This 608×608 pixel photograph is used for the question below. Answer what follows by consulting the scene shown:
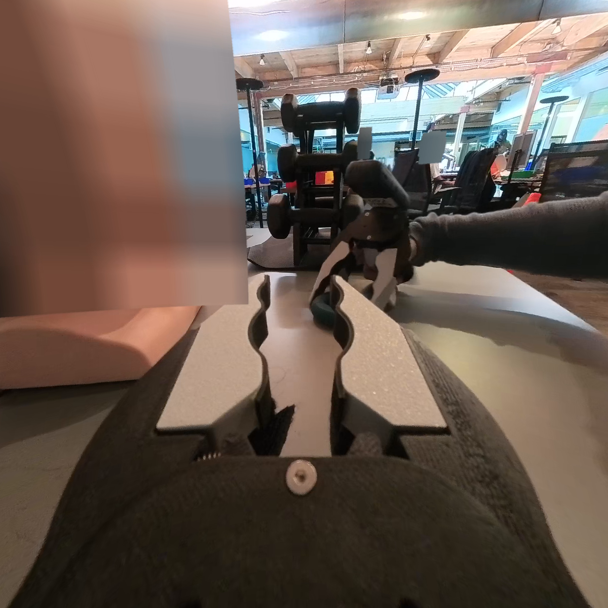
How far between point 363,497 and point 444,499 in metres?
0.015

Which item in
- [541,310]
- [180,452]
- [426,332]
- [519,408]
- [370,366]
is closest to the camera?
[180,452]

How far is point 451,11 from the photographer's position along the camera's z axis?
3.042 meters

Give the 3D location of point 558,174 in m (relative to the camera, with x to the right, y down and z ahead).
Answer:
(2.037, -1.039, 2.044)

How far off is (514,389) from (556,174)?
285.0 cm

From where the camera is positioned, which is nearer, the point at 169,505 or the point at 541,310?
the point at 169,505

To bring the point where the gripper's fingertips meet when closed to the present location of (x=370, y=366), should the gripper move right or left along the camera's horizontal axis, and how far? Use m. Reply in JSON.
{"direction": "right", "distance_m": 0.021}

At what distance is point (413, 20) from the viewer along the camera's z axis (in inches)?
124.06

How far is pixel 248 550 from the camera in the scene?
4.1cm

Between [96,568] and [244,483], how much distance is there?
0.93 inches

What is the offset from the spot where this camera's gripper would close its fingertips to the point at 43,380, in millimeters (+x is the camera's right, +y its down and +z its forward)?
(-227, 81, 70)

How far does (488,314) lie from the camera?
1.042 feet

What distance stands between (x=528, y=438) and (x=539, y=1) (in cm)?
515.3

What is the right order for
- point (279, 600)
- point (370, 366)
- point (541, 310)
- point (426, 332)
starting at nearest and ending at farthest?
point (279, 600) < point (370, 366) < point (426, 332) < point (541, 310)

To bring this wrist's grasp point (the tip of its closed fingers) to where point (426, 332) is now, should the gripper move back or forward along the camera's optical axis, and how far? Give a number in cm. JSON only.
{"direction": "forward", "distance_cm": 14.0}

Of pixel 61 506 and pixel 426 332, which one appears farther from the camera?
pixel 426 332

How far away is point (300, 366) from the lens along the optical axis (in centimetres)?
24.8

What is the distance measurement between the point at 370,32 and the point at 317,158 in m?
4.388

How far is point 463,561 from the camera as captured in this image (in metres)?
0.040

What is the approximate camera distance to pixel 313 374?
0.781 feet

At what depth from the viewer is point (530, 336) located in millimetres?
275

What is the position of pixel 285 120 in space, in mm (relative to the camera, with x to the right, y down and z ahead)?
(-35, -341, 474)

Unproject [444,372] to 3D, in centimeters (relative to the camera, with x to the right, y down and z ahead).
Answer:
(4.3, 2.1, 7.8)

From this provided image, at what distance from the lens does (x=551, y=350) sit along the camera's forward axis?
254 millimetres

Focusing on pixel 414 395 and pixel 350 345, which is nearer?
pixel 414 395

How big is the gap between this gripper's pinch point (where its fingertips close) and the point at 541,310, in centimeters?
34.4
